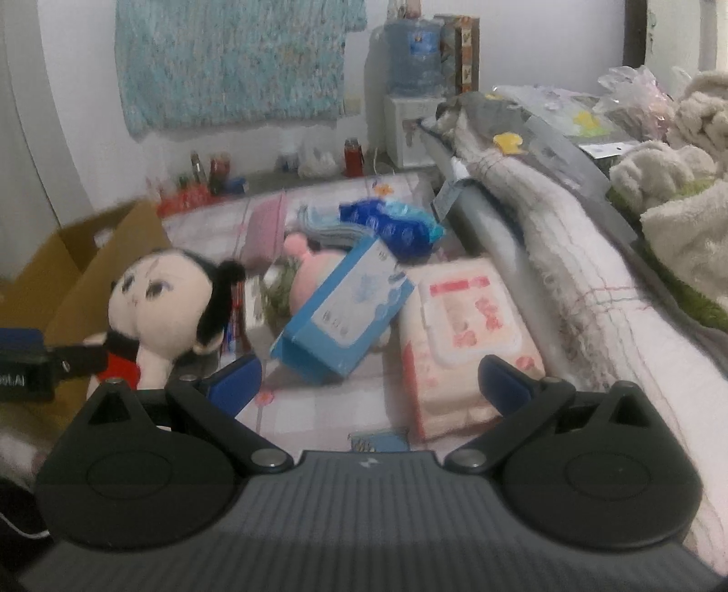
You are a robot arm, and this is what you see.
**Question:** Along the viewing direction, how far away is the spot at pixel (345, 241)? Measure in meters.
**Answer:** 0.36 m.

**Question:** Which is nearest the camera out of the spot at pixel (362, 381) and the spot at pixel (250, 24)?
**Answer:** The spot at pixel (362, 381).

**Question:** Compute the norm of the vector from the spot at pixel (362, 381) to the spot at pixel (178, 83). Measure in meters.
**Answer:** 1.83 m.

**Question:** Estimate how far the spot at pixel (568, 83) lies from the spot at pixel (345, 241) in the physical scene. Measure in meters.
**Answer:** 2.06 m.

**Question:** I want the one farther from the camera, the spot at pixel (178, 83) or the spot at pixel (568, 83).
**Answer:** The spot at pixel (568, 83).

**Question:** Could you estimate how far the spot at pixel (283, 126) is from the camera? Measure in meters.
**Answer:** 1.67 m.

**Question:** Looking at this photo, what's the depth of the spot at pixel (332, 200)? Measure in meters.
**Answer:** 0.56 m.

**Question:** Quick check: how far is the spot at pixel (283, 126) from the spot at pixel (332, 200)? Measure in meters.
**Answer:** 1.37 m.

